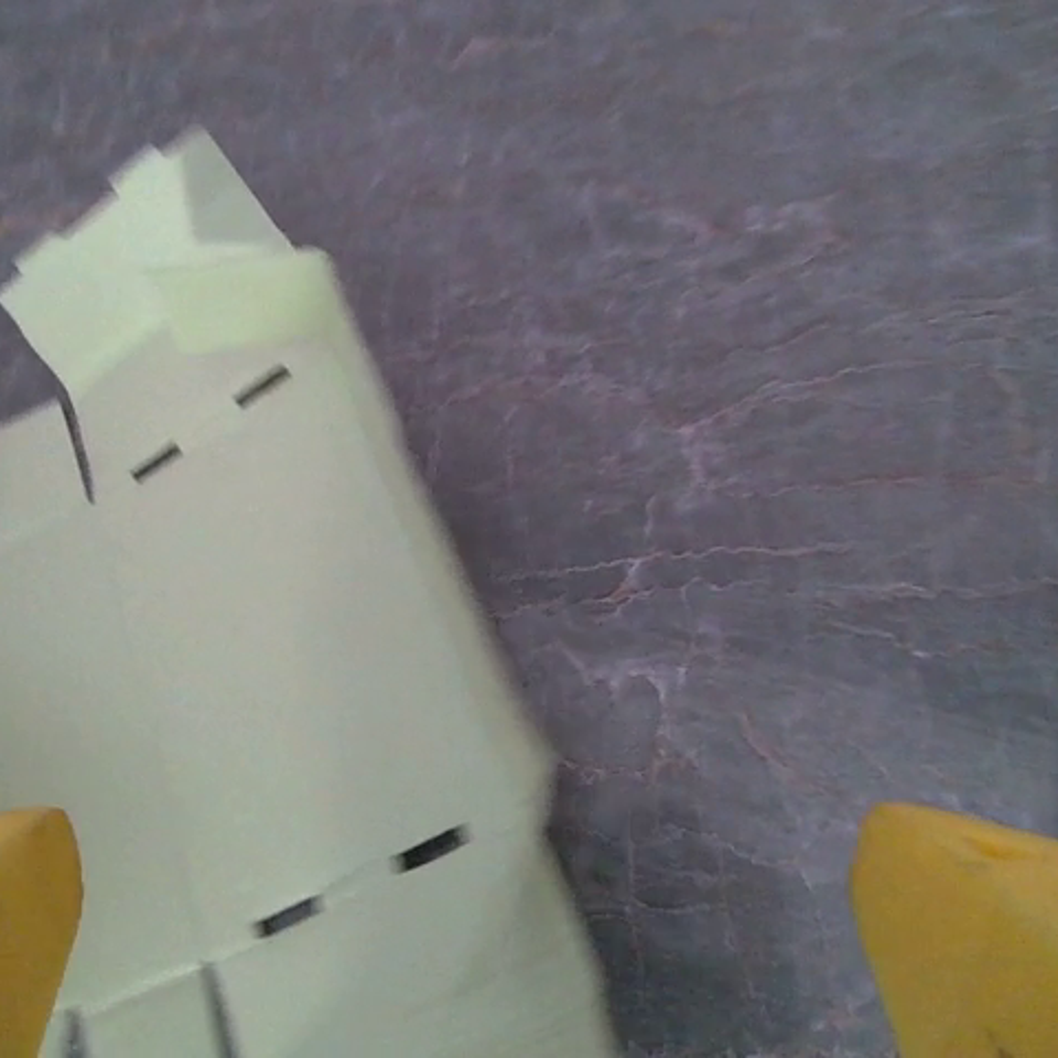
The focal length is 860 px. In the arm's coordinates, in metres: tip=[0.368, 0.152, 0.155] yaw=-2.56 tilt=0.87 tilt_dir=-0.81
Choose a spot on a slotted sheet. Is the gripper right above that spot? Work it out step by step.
Slotted sheet: at (234, 686)
Where the gripper would land: (574, 865)
Gap right in the image ≈ -0.090 m
Gap up in the image ≈ 0.047 m
Image right, in the arm's axes = (cos(yaw), sin(yaw)) = (cos(-2.56), sin(-2.56)) = (-0.836, -0.549)
Image up, in the arm's axes = (-sin(yaw), cos(yaw)) = (0.549, -0.836)
Move = gap right × image right + gap up × image up = -0.090 × (-0.836, -0.549) + 0.047 × (0.549, -0.836) = (0.101, 0.010) m
Target = tip + move = (0.368, 0.152) + (0.101, 0.010) = (0.469, 0.162) m
Length of the move = √(0.101² + 0.010²) = 0.101 m
Lined up (within 0.02 m)? 0.101 ≥ 0.02, so no
